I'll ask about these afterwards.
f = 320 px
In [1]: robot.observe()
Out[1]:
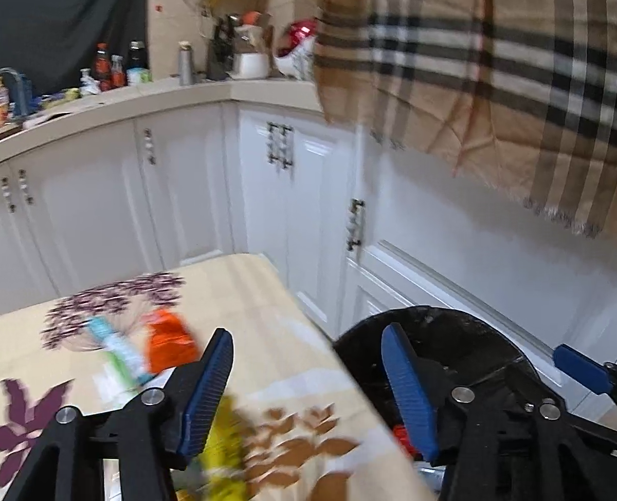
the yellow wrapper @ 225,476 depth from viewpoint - 141 millimetres
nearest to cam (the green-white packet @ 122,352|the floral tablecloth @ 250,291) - The green-white packet
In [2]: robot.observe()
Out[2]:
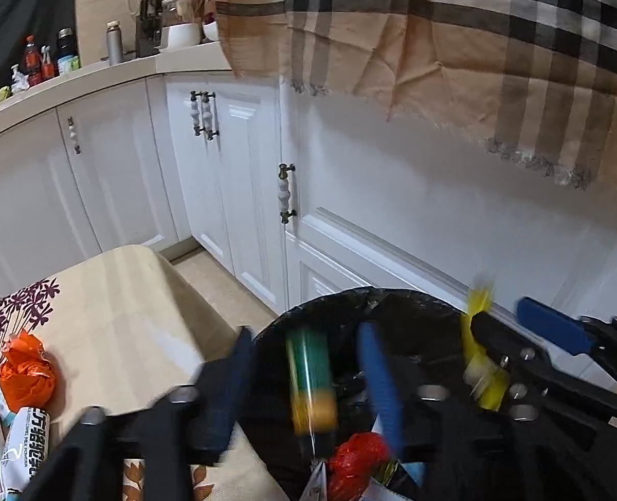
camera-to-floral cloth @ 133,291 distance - 213 millimetres
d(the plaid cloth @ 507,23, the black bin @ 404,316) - 301 millimetres
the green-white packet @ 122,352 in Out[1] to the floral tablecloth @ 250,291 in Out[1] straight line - 137 millimetres
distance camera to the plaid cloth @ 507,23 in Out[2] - 165 millimetres
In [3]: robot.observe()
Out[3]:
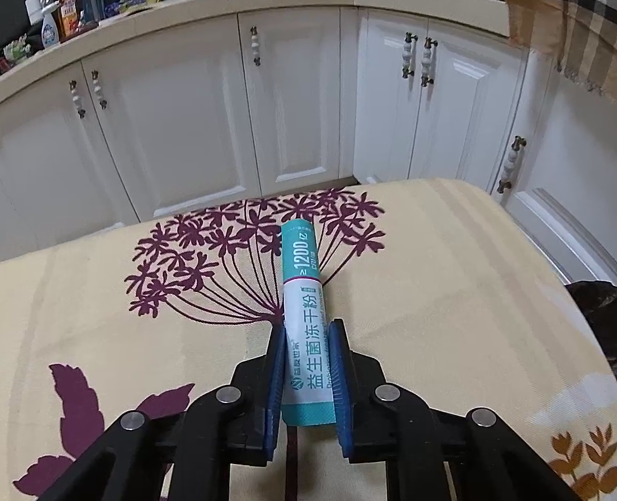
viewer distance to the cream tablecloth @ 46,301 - 162 millimetres
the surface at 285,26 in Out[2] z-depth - 345 millimetres
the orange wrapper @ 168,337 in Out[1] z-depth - 208 millimetres
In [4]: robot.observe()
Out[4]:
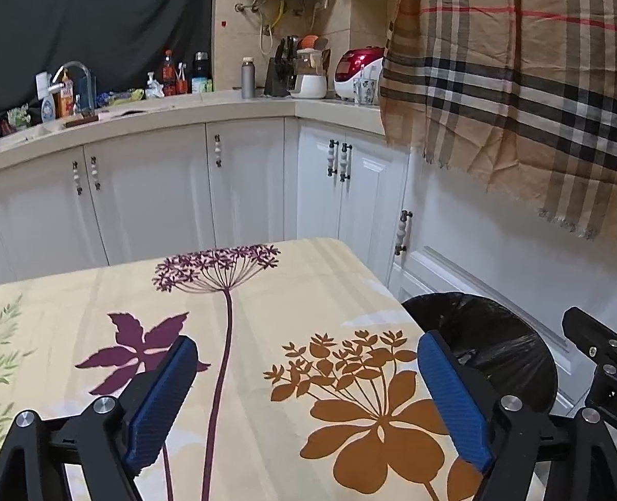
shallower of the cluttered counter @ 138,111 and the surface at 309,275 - The surface at 309,275
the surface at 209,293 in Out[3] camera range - 166 millimetres
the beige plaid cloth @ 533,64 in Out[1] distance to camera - 232 millimetres
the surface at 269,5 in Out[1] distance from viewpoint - 1136 millimetres
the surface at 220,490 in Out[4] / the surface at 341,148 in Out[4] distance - 866 millimetres
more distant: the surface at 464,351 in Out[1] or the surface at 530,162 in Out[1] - The surface at 464,351 in Out[1]
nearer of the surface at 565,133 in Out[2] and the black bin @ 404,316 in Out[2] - The surface at 565,133 in Out[2]
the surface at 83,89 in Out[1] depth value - 1030 millimetres
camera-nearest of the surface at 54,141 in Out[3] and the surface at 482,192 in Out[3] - The surface at 482,192 in Out[3]
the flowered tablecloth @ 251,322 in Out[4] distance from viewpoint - 306 millimetres
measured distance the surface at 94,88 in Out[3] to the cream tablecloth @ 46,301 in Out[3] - 751 millimetres
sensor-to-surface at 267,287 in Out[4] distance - 357 millimetres
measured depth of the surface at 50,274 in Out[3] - 180 millimetres
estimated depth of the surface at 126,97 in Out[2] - 753 millimetres
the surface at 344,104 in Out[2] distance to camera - 399 millimetres
